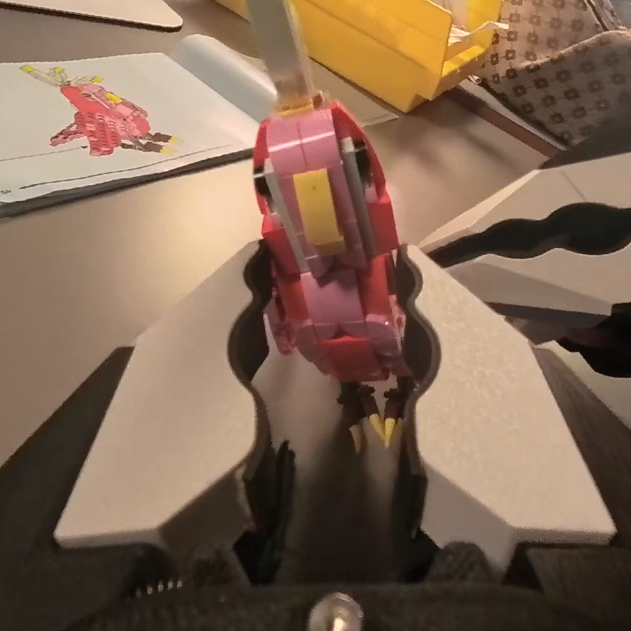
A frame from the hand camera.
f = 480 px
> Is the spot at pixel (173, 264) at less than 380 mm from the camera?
Yes.
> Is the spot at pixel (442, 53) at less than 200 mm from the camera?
No.
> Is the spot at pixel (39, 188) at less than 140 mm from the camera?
No.
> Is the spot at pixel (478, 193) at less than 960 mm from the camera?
Yes.
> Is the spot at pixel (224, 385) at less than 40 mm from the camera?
No.
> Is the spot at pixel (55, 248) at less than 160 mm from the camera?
No.
